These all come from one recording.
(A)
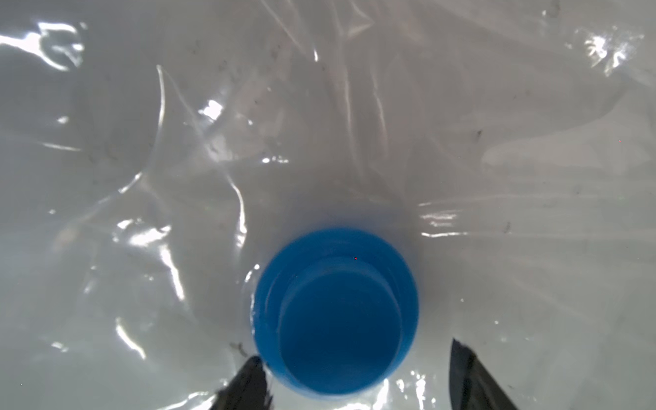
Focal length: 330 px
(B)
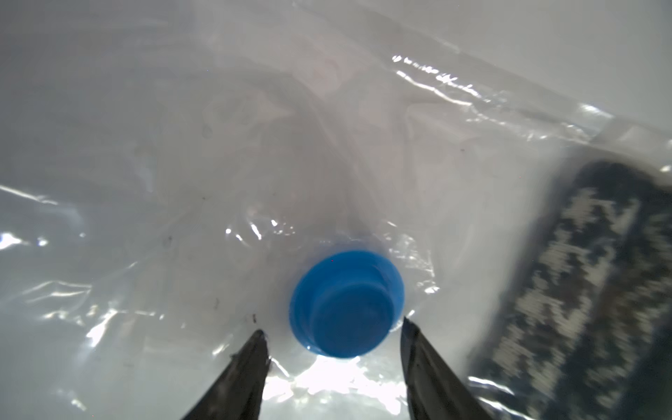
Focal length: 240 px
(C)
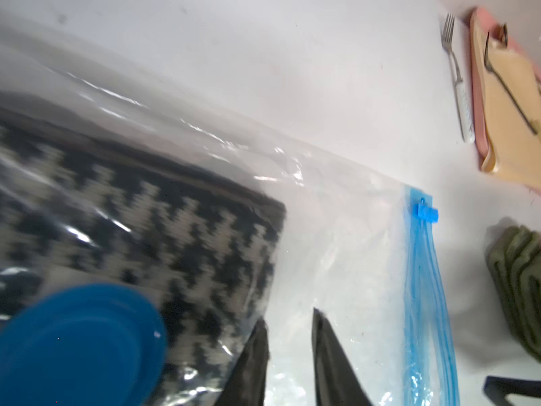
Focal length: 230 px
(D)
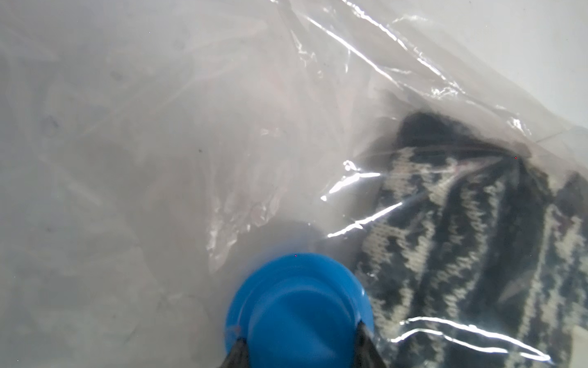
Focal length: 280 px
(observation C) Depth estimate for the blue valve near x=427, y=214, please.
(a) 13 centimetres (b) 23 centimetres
b
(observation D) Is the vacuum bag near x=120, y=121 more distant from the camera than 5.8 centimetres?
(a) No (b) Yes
b
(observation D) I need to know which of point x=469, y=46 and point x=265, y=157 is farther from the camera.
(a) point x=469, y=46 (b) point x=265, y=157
a
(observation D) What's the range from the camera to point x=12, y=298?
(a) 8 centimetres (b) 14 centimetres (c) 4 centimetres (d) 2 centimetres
a
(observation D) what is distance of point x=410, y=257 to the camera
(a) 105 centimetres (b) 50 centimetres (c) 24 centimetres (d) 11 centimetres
d
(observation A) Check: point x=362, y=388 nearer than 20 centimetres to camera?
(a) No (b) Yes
b
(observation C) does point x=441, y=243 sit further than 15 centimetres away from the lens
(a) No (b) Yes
b
